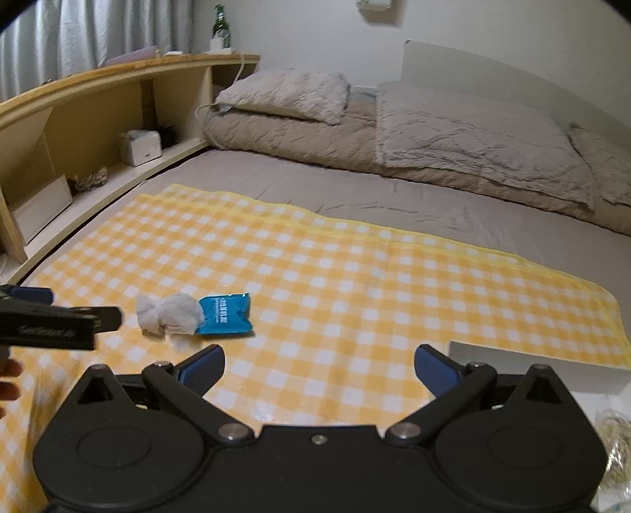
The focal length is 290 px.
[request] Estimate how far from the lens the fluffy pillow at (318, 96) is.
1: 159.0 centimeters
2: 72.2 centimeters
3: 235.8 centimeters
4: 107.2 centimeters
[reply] 2
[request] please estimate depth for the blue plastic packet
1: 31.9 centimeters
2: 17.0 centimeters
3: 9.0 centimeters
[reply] 1
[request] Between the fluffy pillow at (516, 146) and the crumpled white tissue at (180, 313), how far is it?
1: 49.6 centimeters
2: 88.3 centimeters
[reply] 2
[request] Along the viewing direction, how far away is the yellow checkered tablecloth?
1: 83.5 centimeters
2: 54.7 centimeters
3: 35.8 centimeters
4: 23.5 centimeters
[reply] 3
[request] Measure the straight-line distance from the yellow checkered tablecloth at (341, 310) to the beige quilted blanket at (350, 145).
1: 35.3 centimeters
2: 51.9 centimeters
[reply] 2
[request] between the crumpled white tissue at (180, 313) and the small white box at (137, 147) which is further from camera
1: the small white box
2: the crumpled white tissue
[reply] 1
